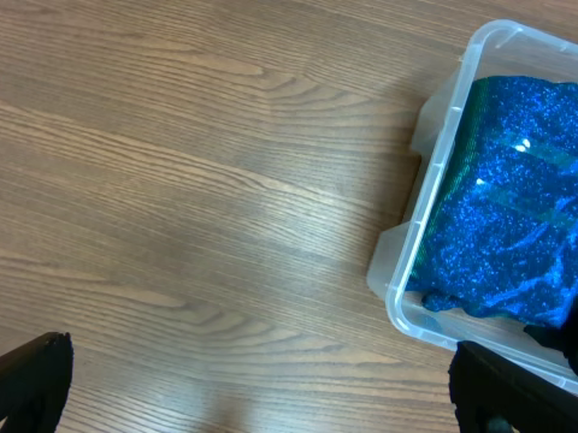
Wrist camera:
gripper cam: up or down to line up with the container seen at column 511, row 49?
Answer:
up
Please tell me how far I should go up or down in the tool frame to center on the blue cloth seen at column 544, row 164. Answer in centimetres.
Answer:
down 3.0 cm
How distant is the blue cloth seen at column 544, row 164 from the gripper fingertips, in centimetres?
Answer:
34.1 cm
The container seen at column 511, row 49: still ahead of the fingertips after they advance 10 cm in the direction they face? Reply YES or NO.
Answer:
YES
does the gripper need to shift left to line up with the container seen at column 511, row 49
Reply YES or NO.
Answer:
NO
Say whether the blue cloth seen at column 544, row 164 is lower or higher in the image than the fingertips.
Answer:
higher
